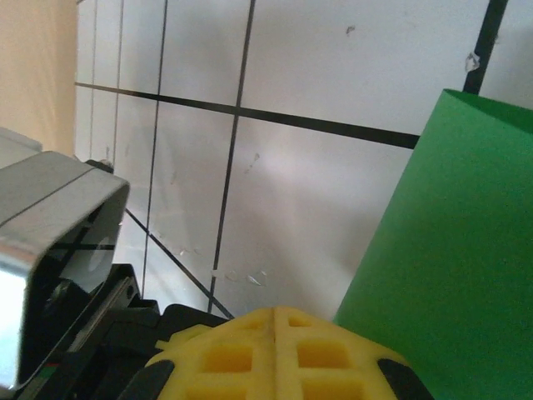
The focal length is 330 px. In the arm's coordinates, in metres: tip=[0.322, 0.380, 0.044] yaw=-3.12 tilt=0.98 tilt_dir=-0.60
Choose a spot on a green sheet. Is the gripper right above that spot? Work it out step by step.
Green sheet: pixel (405, 302)
Going straight down, the gripper lands at: (342, 305)
Offset right in the picture: about 0.034 m
Offset up in the picture: about 0.010 m
Picture right, in the arm's axes = (cos(yaw), sin(yaw)) = (cos(-3.12), sin(-3.12)) = (-1.000, -0.022)
Picture up, in the arm's axes = (-sin(yaw), cos(yaw)) = (0.022, -1.000)
Move = offset right * picture right + offset up * picture up = 0.034 * (-1.000, -0.022) + 0.010 * (0.022, -1.000) = (-0.034, -0.011) m
Goal = tip + move = (0.322, 0.380) + (-0.034, -0.011) = (0.288, 0.369) m
Length of the move = sqrt((-0.034)^2 + (-0.011)^2) = 0.036 m
Lined up (within 0.02 m)? 0.036 >= 0.02, so no
